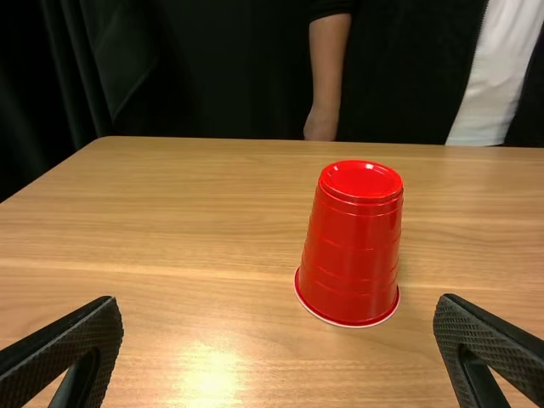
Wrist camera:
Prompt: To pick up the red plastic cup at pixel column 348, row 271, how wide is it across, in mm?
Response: 71 millimetres

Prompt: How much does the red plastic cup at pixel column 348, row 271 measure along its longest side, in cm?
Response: 13.4 centimetres

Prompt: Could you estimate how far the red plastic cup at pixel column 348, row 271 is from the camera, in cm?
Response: 25.1 centimetres

